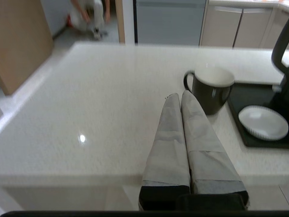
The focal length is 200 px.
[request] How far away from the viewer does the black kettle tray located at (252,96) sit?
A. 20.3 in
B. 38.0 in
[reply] A
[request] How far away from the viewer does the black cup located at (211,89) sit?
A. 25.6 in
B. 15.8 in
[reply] B
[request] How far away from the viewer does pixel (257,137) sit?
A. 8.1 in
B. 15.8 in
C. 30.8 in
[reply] B
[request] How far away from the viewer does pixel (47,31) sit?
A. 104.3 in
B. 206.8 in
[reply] A
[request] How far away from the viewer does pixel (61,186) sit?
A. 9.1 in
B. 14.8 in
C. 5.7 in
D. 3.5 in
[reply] B
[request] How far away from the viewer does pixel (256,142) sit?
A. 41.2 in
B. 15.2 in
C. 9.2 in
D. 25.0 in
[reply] B
